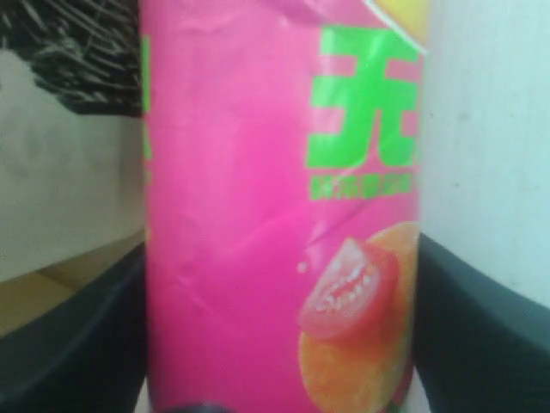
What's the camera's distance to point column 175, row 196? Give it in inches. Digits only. 3.2
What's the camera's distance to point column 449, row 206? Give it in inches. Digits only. 4.9
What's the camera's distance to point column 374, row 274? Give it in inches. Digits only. 3.3
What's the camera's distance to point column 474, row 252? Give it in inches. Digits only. 4.8
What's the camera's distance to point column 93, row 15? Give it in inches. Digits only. 4.1
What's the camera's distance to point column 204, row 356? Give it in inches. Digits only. 3.1
